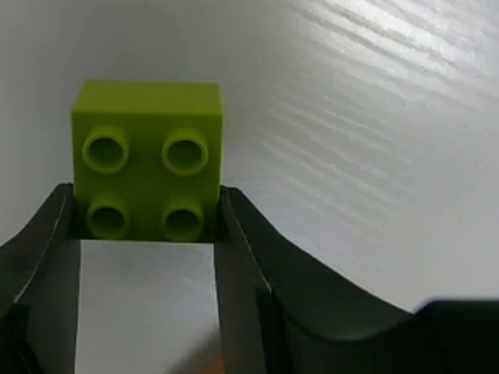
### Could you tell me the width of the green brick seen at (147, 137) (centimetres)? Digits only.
3.1

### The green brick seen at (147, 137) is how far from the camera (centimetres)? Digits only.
12.8

